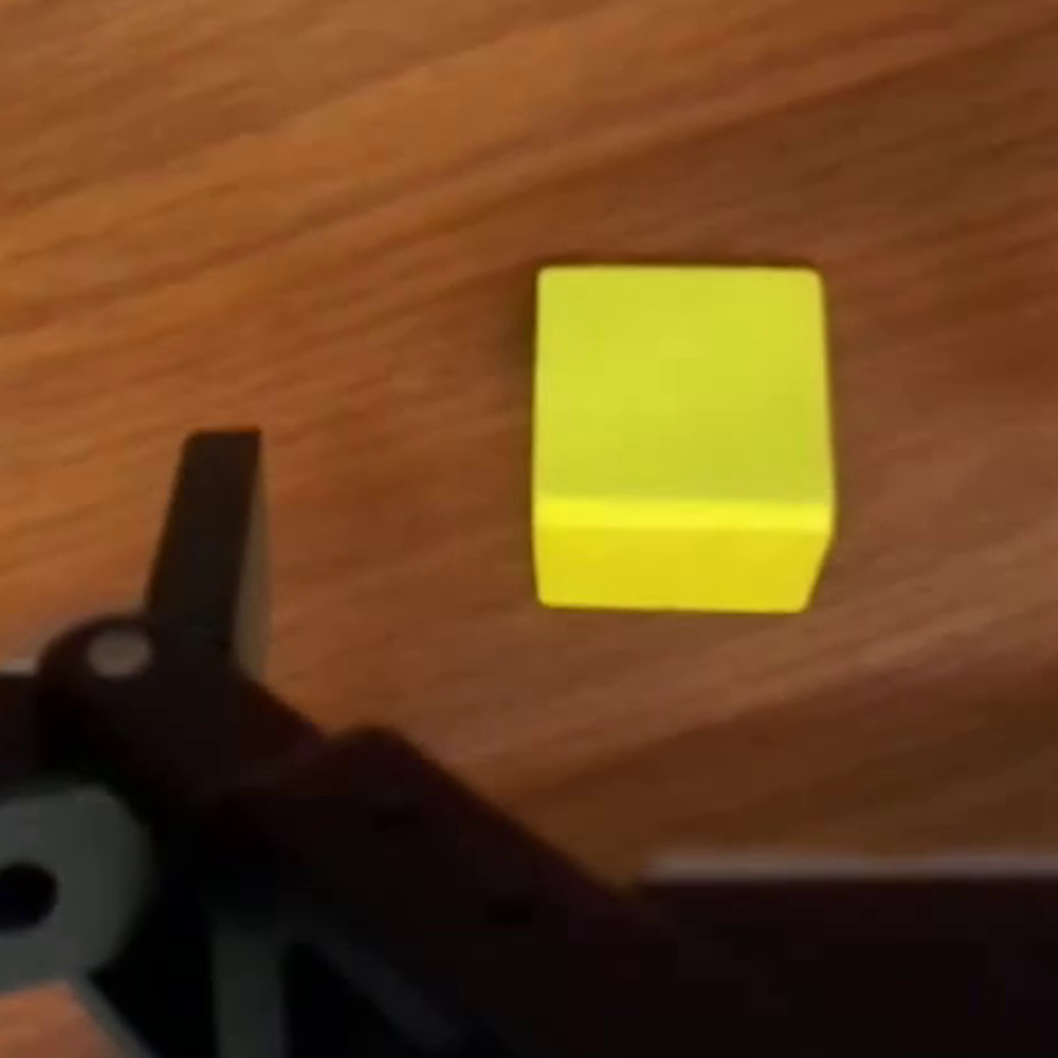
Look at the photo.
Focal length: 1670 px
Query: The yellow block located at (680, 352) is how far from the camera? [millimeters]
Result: 179 millimeters, roughly.
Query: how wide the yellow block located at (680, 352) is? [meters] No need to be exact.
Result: I'd estimate 0.03 meters.
